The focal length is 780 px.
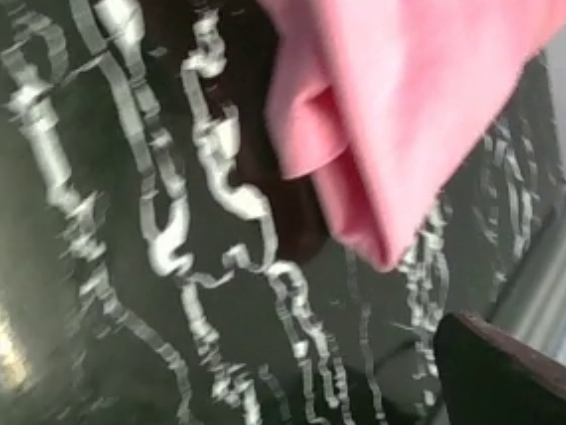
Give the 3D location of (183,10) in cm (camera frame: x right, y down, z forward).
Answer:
(-3.5, -7.0, 27.0)

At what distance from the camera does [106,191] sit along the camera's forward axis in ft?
0.784

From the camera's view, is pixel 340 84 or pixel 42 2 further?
pixel 340 84

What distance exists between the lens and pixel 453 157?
35.2 cm

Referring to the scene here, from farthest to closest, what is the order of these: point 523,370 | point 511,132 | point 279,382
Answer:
point 511,132 → point 279,382 → point 523,370

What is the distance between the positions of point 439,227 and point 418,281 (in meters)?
0.041

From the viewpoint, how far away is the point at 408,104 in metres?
0.317

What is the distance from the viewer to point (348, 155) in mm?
318

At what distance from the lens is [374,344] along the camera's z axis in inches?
14.99

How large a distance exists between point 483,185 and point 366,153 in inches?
8.86

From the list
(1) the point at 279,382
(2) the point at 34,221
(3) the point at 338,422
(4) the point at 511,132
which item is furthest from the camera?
(4) the point at 511,132

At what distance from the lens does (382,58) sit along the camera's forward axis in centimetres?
30.1

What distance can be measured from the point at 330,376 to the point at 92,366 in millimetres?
142

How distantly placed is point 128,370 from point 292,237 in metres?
0.104

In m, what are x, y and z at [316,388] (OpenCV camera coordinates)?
(0.014, 0.077, 0.337)

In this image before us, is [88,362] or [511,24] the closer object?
[88,362]

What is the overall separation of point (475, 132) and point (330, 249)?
0.085 m

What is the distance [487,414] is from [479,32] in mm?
256

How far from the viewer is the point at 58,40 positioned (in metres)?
0.225

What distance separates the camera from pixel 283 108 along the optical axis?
0.301 m

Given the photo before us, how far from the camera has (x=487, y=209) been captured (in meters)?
0.506

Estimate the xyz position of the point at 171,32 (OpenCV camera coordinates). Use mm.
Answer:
(-38, -61, 265)

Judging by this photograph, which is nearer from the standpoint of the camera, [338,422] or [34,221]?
[34,221]
